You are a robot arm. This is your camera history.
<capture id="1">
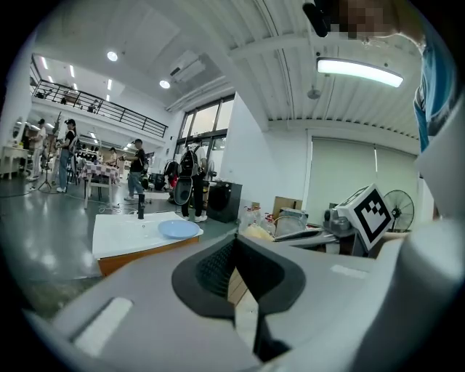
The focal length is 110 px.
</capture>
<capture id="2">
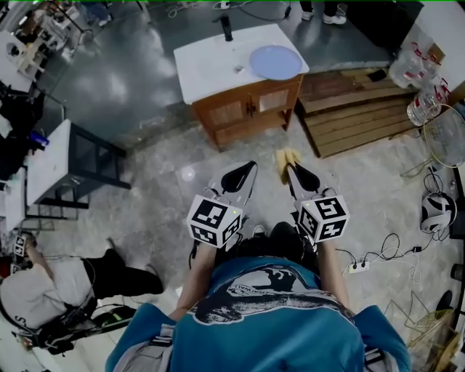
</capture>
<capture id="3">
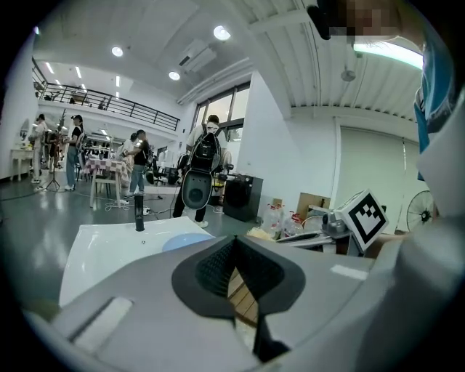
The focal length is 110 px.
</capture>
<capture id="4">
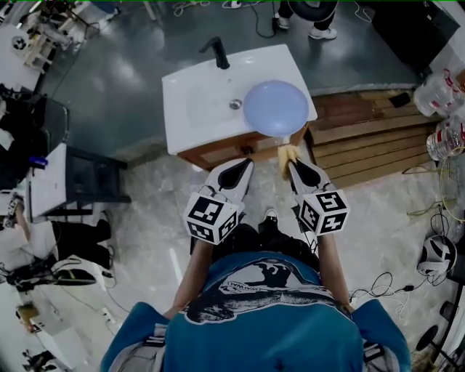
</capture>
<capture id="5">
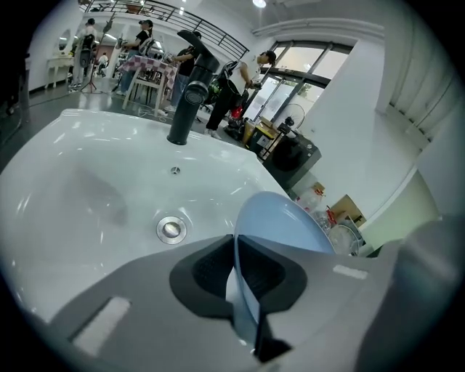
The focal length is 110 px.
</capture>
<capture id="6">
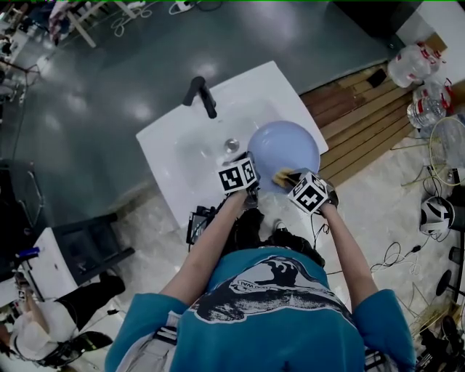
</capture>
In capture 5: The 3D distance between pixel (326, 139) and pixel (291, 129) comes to 0.98 m.
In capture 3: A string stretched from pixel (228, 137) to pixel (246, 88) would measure 2.00 m.
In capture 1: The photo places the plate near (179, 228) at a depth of 0.62 m.
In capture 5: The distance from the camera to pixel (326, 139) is 1.65 m.
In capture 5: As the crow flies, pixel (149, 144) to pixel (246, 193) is 0.22 m.
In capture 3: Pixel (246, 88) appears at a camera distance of 3.19 m.
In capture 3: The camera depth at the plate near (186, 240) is 0.41 m.
